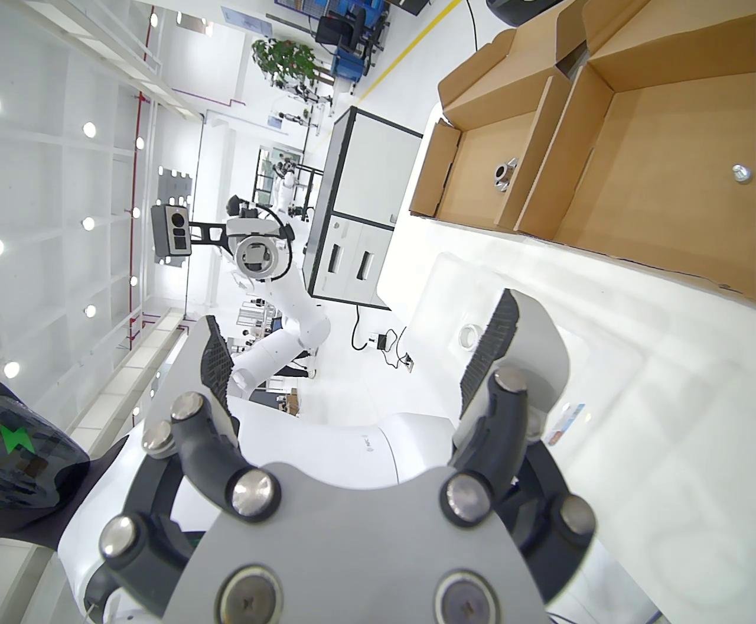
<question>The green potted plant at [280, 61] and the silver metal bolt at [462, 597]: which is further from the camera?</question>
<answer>The green potted plant.</answer>
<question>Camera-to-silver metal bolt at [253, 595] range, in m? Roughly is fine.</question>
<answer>0.04 m.</answer>
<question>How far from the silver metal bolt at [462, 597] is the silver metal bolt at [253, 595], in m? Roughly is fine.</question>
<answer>0.03 m.</answer>
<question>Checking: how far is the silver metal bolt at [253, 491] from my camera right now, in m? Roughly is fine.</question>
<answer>0.06 m.</answer>
